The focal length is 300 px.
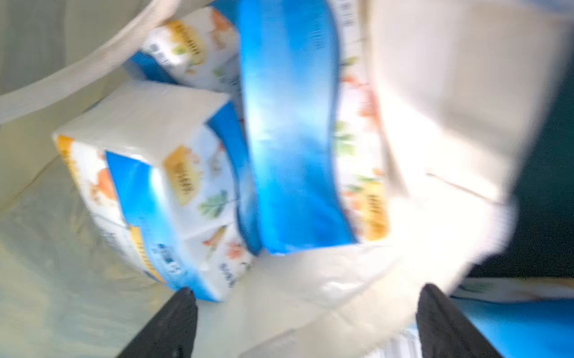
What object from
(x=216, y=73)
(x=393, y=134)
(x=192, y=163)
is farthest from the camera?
(x=216, y=73)

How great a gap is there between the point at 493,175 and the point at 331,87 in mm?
81

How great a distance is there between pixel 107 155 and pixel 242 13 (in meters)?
0.11

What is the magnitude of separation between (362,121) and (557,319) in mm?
128

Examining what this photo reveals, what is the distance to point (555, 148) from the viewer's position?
187 millimetres

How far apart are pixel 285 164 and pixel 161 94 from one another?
0.318ft

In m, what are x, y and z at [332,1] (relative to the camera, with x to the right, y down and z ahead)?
(0.024, -0.090, 0.153)

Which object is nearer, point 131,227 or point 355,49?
point 355,49

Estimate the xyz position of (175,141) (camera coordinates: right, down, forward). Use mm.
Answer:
(-61, -20, 168)

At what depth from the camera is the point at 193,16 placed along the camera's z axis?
0.655ft

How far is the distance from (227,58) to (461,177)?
0.16 m

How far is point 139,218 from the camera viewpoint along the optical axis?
0.594ft

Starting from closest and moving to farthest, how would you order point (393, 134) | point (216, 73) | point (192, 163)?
point (393, 134) → point (192, 163) → point (216, 73)

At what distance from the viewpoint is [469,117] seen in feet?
0.38

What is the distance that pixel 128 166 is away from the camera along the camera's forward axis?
0.560ft

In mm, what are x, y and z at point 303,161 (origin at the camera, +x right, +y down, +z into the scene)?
(9, -10, 160)

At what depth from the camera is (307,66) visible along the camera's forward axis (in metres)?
0.15

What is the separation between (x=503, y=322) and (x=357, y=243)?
0.08m

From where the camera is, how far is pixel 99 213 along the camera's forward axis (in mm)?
199

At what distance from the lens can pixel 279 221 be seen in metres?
0.17

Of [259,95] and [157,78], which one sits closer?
[259,95]

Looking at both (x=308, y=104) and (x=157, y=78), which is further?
(x=157, y=78)

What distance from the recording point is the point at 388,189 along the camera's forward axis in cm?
16.1
